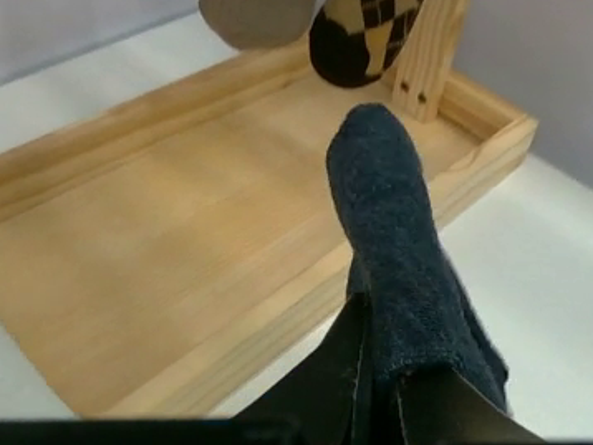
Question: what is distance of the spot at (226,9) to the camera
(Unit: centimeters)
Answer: About 45.8 cm.

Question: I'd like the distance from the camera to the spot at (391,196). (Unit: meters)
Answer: Looks like 0.132 m.

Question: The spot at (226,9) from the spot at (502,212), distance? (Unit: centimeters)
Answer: 28.5 cm or so.

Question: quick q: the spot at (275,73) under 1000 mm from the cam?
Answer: Yes

